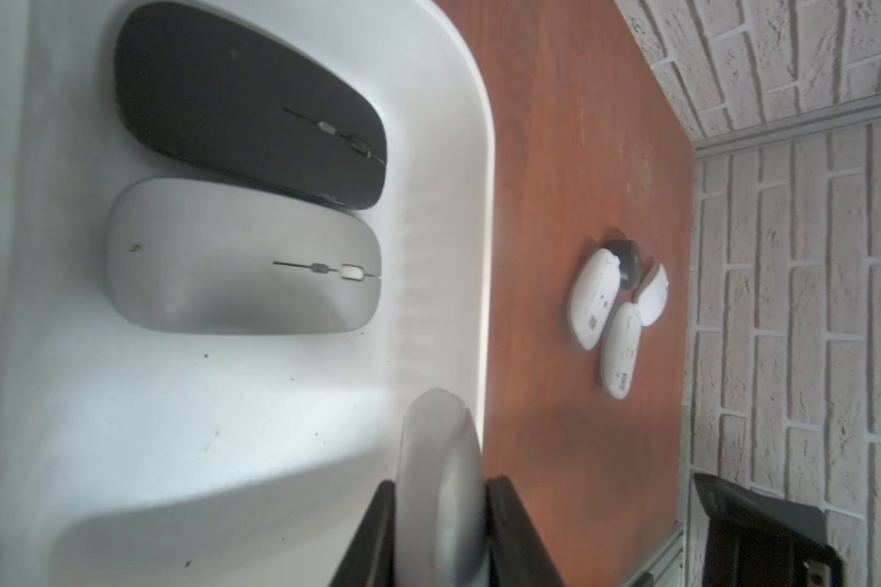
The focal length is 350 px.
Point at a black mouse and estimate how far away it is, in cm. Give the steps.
Position in the image: (224, 99)
Opposite edges: (229, 174), (274, 40)
Size in pixels = sqrt((274 - 229)**2 + (174 - 40)**2) = 141 px
True size ~ 5.6 cm
Depth = focal length * true size / size in pixels = 350 * 5.6 / 141 = 13.9 cm
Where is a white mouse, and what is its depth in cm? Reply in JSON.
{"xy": [221, 258], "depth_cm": 13.3}
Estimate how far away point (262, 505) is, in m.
0.165
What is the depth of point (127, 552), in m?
0.133
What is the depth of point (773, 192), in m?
0.669
